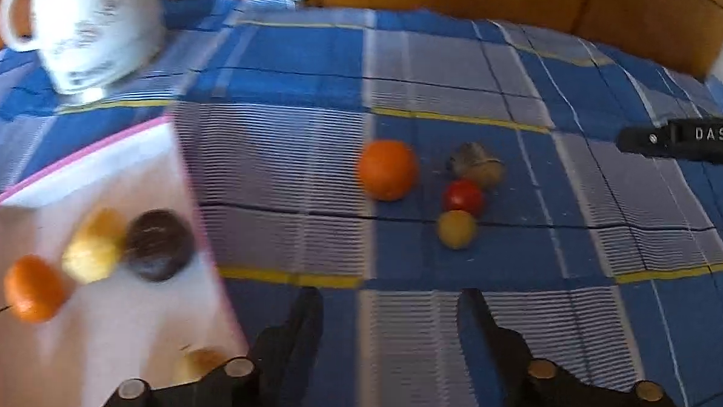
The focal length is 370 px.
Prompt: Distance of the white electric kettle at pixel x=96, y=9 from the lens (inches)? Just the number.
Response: 9.1

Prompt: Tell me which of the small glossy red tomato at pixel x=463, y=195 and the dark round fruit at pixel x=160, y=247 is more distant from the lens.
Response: small glossy red tomato

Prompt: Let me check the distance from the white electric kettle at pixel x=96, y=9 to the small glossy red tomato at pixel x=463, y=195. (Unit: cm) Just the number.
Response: 36.5

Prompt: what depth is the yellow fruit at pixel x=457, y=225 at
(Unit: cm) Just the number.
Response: 22.3

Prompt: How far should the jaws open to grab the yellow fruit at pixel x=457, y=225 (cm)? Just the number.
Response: 2.4

